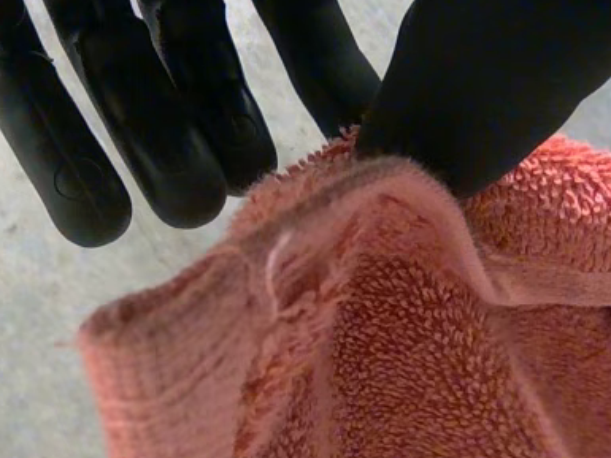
### Which lies at a shorter distance from the camera: the surface at [3, 395] or the surface at [368, 7]?
surface at [3, 395]

### Based on this photo, what's the distance between the surface at [8, 317] and the surface at [378, 57] (millimeters)? Leave out the unit.
616

### Is it the surface at [48, 219] or the surface at [378, 57] that's closer to the camera?
surface at [48, 219]

### What's the length of the vector from the surface at [368, 7] to the surface at [3, 395] (millimeters)? Leave out the unit.
721

### Under 1000 mm from the camera, the surface at [8, 317]? (Y/N)
Y

### From the camera's point of view, is the surface at [59, 300] or the surface at [294, 95] farther away?
surface at [294, 95]

### Say how far the surface at [59, 300] is from the surface at [294, 95]. (Unit: millimeters) Leave out the unit.
410

